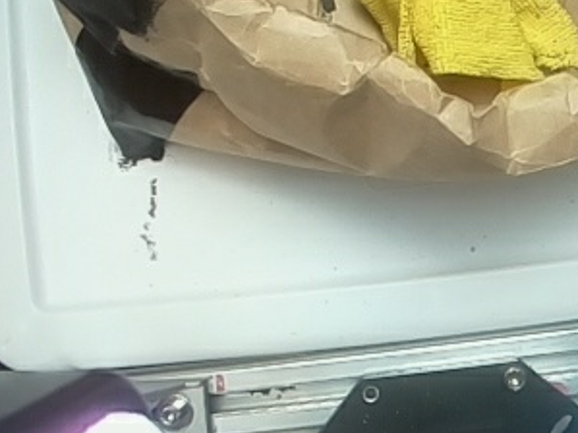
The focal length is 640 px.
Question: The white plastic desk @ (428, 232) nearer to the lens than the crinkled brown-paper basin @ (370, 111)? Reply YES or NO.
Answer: NO

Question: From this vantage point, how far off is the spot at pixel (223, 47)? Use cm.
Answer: Around 17.2cm

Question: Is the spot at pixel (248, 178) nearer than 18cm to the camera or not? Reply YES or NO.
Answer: NO

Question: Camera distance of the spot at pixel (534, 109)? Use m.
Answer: Around 0.163m

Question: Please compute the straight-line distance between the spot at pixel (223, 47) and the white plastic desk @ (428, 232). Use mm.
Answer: Around 142mm

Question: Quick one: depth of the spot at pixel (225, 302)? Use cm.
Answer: Around 29.2cm

